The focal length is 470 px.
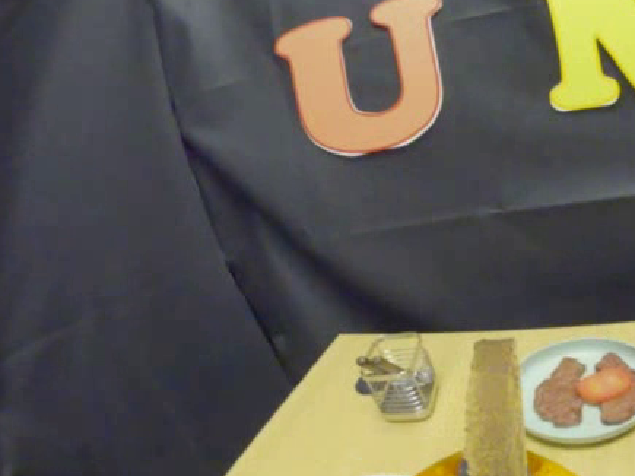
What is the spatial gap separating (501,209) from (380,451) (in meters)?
0.471

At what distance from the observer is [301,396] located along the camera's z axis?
2.294 ft

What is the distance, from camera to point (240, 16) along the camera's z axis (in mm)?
844

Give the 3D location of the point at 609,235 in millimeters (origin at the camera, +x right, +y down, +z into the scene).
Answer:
(458, -6, 642)

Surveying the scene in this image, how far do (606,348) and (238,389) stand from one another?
747 millimetres

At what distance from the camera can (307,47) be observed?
79.0cm

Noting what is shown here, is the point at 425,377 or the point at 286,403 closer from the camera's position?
the point at 425,377

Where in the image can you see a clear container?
(400, 375)

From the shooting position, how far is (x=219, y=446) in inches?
35.71

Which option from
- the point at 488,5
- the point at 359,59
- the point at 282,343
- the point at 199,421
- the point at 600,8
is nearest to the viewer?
the point at 600,8

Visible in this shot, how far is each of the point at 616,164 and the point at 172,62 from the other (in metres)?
0.898

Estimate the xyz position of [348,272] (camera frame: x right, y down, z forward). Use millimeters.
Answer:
(57, 73, 889)

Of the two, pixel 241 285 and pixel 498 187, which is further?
pixel 241 285

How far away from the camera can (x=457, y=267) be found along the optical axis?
793 mm

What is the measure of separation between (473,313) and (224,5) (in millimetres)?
866

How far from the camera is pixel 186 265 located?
0.928m

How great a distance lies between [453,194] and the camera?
0.754m

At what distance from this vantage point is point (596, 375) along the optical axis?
0.459 metres
